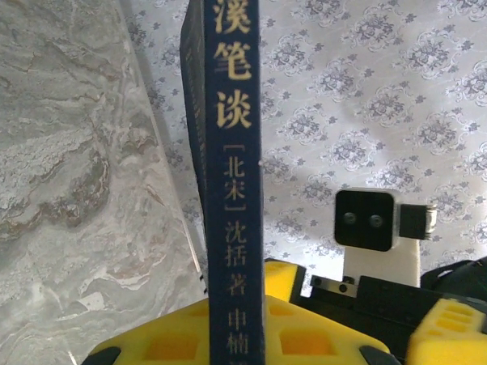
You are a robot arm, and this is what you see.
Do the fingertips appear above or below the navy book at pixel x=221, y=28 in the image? below
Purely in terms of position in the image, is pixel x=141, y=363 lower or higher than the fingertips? lower
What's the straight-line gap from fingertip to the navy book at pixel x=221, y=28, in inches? 2.9in
